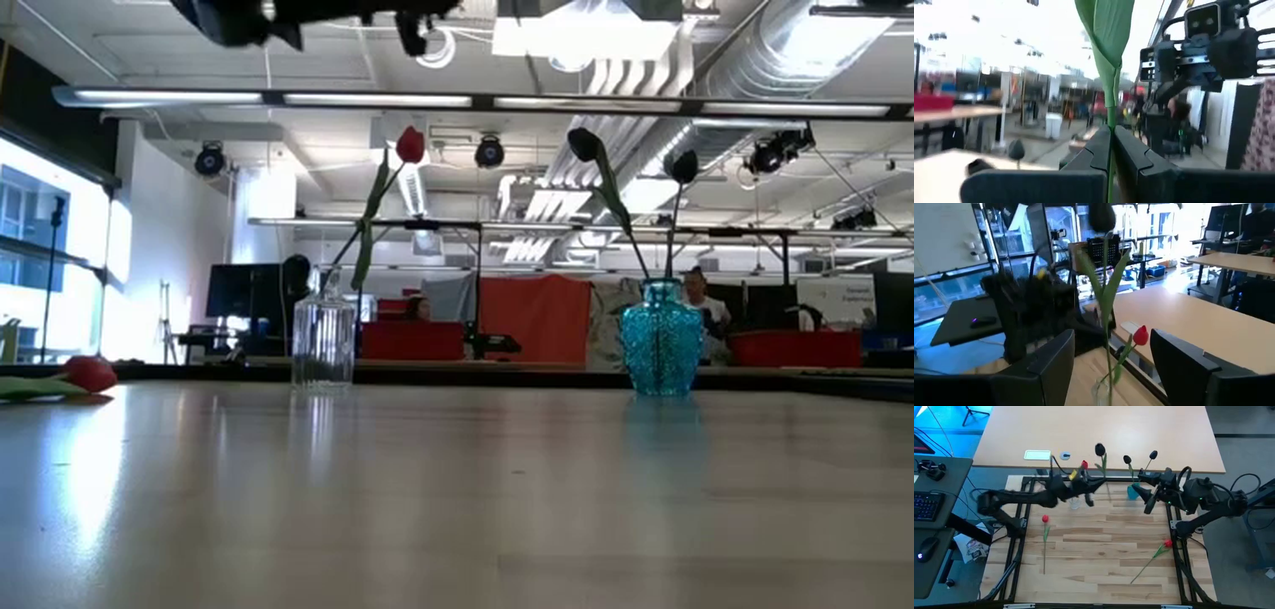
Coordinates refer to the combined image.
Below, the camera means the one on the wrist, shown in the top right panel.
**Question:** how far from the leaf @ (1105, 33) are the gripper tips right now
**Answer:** 5.7 centimeters.

